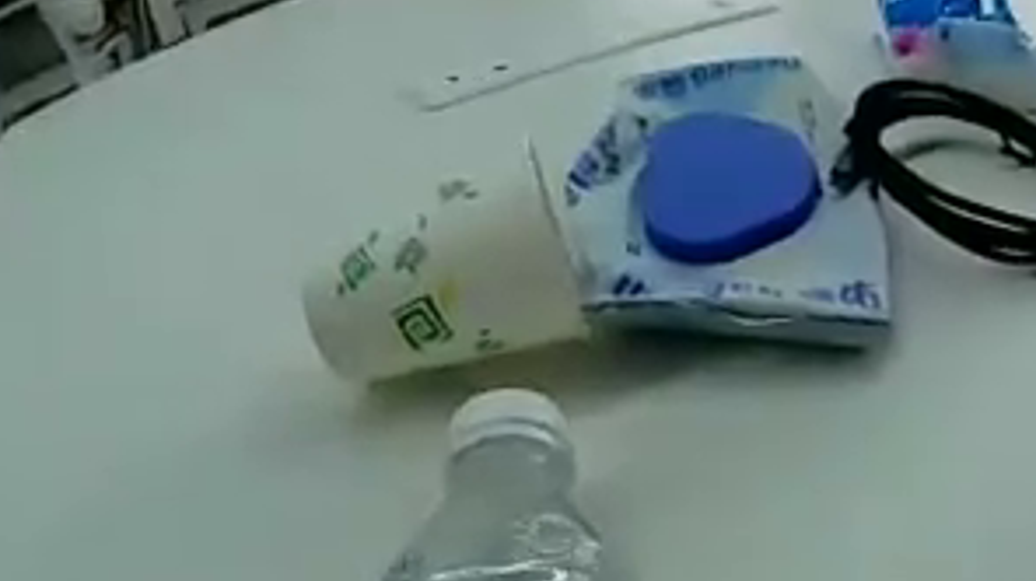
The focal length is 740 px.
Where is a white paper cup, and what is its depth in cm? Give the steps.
Pixel: (467, 281)
Edges: (416, 214), (461, 362)
Size in the image = sqrt((461 - 416)^2 + (362 - 214)^2) = 155 px
Real size: about 4.9 cm
Distance from the camera = focal length * real size / size in the image = 740 * 4.9 / 155 = 23.4 cm
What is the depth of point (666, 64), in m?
0.47
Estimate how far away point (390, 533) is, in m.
0.21
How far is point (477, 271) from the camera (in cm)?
22.1
